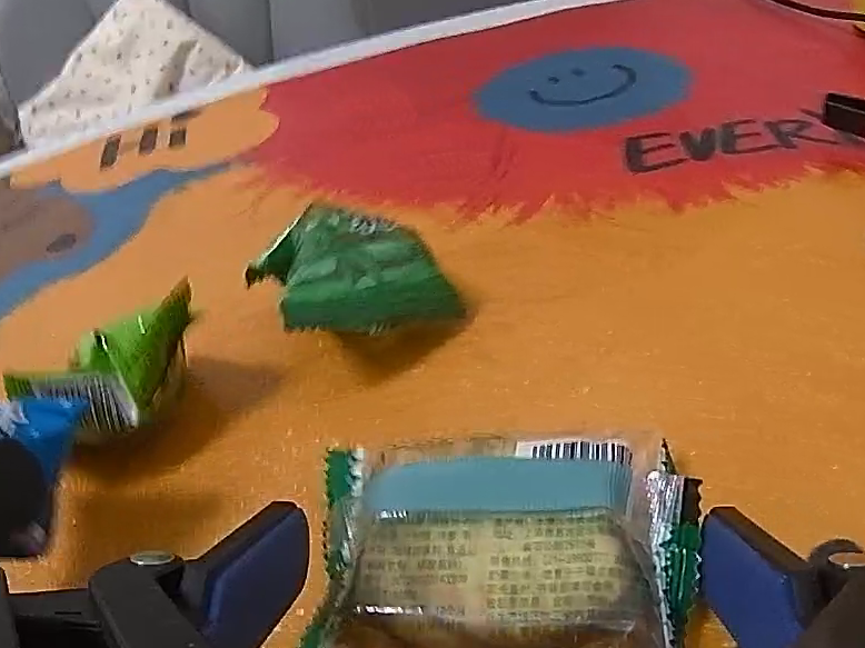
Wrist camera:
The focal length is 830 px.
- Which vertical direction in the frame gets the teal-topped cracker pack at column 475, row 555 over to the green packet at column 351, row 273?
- up
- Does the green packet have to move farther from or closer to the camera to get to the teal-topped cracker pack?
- closer
